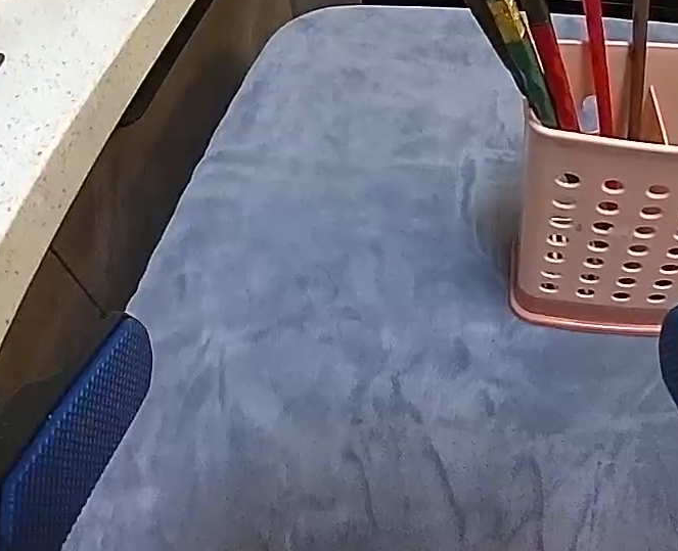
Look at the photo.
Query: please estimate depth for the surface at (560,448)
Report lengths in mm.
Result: 294 mm.
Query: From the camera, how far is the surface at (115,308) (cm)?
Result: 48.6 cm.
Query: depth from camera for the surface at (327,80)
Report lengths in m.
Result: 0.463 m.
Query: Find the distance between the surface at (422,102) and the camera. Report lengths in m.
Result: 0.433 m.
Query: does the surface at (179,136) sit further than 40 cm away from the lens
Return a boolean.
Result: True
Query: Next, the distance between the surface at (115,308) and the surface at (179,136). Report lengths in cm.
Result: 16.9 cm.
